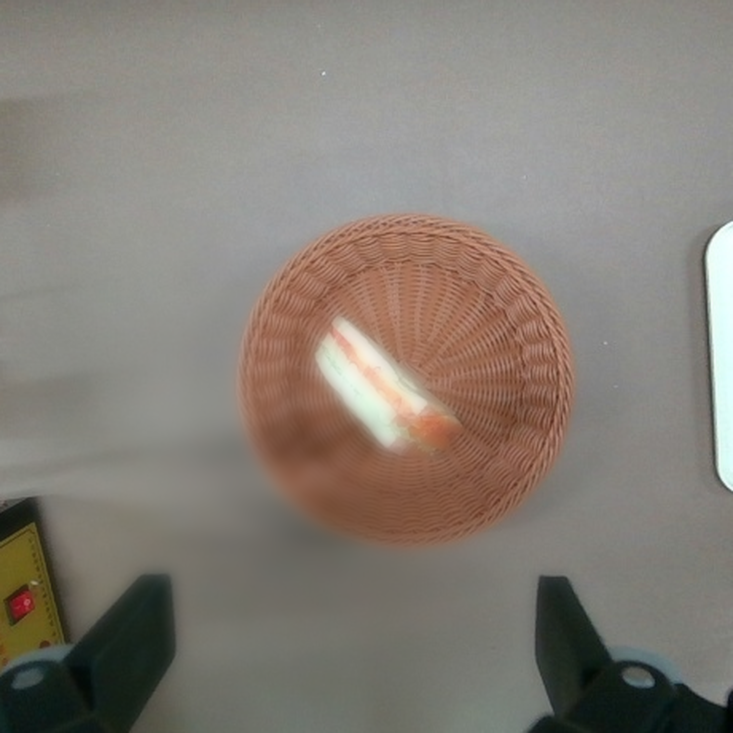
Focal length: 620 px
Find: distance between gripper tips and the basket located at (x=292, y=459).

417 mm from the fingertips.

